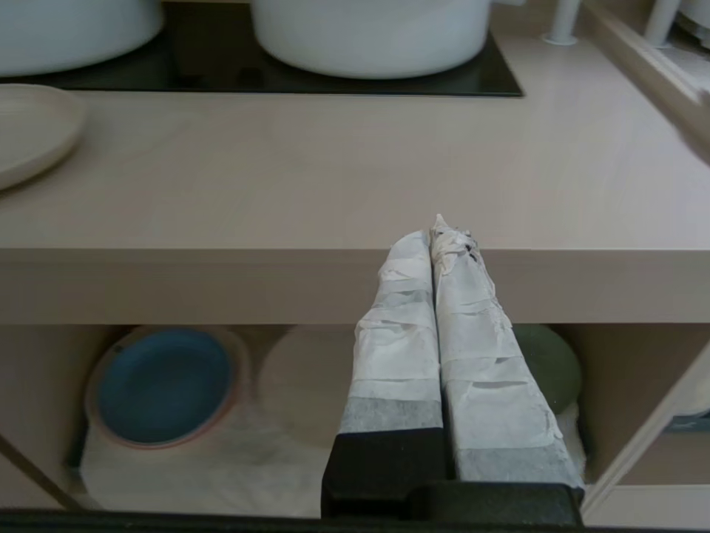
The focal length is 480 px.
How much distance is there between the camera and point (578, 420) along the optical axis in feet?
2.23

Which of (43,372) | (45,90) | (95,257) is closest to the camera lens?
(95,257)

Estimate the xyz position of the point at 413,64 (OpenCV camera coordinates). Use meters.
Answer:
(0.068, -0.229, 0.536)

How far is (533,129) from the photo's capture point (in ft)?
1.54

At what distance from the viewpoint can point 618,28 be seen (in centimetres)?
62.0

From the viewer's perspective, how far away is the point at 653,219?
1.196 feet

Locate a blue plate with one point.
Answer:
(163,386)

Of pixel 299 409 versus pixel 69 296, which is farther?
pixel 299 409

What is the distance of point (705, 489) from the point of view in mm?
659

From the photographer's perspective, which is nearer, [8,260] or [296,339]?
[8,260]

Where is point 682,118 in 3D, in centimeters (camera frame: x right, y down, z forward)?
(34.5, -15.6, 47.3)

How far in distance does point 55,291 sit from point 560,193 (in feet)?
1.36

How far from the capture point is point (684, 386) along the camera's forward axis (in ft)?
1.63

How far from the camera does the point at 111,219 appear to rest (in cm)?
38.0

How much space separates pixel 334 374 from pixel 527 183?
0.46 meters

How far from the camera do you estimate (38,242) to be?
362 mm

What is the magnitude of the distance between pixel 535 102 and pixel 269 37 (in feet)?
1.05

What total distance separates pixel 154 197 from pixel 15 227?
0.10 m
